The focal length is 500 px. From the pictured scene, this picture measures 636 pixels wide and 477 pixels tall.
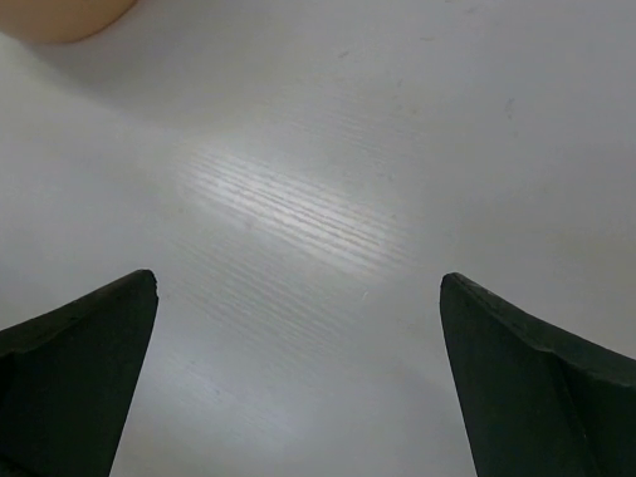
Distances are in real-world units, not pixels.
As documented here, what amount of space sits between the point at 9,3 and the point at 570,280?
0.42 m

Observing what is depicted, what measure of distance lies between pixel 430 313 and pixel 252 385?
123mm

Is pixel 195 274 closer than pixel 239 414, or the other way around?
pixel 239 414

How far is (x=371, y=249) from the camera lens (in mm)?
308

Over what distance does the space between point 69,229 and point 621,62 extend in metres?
0.40

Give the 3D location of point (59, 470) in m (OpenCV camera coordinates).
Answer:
(-0.050, 0.045, 0.096)

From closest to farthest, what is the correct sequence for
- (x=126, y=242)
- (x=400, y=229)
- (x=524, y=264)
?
(x=524, y=264) → (x=400, y=229) → (x=126, y=242)

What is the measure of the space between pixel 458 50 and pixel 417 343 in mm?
186

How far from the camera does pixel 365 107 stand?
325 mm

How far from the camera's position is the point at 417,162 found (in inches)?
12.13

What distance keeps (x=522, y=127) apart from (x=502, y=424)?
234 millimetres

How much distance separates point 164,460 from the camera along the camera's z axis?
1.081ft

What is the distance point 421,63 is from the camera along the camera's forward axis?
318 mm

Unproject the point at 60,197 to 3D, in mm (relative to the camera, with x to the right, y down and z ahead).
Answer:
(-207, -33, 393)

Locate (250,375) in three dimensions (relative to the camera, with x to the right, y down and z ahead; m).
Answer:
(-0.043, 0.088, 0.320)

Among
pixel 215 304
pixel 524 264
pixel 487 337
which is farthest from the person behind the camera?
pixel 215 304

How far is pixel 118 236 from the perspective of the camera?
1.212 ft

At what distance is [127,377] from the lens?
5.09 inches

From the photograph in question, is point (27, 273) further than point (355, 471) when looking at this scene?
Yes

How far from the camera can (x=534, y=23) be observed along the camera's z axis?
0.30m

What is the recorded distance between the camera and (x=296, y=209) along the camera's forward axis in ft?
1.08

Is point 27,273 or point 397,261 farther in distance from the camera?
point 27,273

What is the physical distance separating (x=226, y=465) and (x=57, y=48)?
14.62 inches
